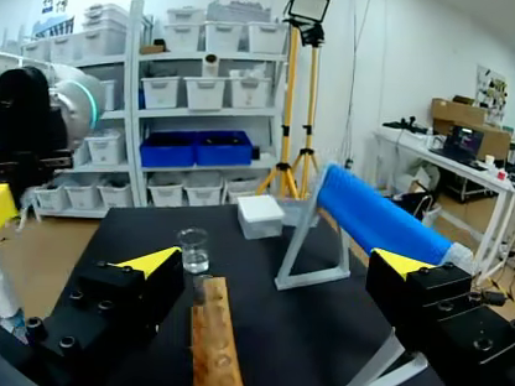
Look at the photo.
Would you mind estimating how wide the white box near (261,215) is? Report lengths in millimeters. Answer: About 119 mm across.
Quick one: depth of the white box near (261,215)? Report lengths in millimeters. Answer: 660 mm.
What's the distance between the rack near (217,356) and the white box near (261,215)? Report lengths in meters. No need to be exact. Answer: The distance is about 0.43 m.
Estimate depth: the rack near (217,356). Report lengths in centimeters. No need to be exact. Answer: The rack near (217,356) sits about 25 cm away.
